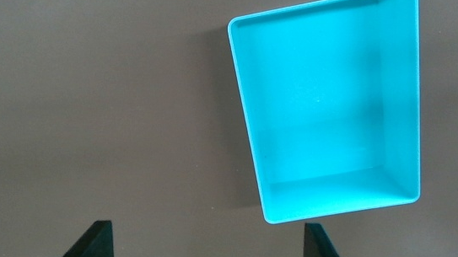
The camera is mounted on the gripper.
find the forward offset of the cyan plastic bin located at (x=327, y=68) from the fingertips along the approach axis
Around 38.0 cm
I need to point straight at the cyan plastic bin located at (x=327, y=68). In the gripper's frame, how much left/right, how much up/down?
16.9 cm right, 8.7 cm up
